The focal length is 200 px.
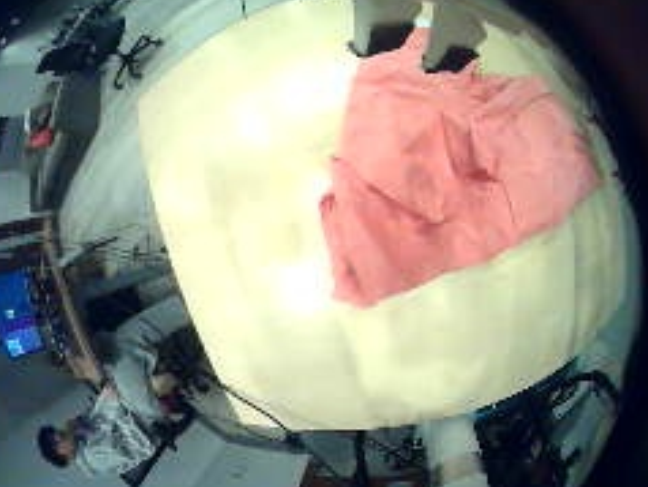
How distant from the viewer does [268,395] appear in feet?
0.956

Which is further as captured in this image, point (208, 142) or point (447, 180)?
point (208, 142)

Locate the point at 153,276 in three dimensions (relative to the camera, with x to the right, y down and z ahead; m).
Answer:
(-0.914, 0.147, 0.850)

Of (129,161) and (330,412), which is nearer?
(330,412)

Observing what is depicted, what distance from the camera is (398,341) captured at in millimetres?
252

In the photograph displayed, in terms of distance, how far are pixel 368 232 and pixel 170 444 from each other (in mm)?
1392

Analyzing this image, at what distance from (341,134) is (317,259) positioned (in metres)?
0.155

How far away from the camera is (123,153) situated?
122.2cm

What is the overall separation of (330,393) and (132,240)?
1.938 m

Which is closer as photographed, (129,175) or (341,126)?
(341,126)

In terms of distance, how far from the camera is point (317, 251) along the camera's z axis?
25.8 centimetres

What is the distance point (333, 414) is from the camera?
275mm

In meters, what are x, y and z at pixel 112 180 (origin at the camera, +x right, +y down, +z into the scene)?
(-1.922, -0.725, 1.266)

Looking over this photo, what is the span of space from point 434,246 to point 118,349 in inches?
46.55

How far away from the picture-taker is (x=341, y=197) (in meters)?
0.185

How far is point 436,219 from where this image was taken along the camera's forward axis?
0.176 metres

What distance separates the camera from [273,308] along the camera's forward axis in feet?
0.900

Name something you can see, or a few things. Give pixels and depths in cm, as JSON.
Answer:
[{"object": "cloth", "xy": [453, 178], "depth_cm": 20.2}, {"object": "table", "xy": [276, 273], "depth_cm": 26.9}]
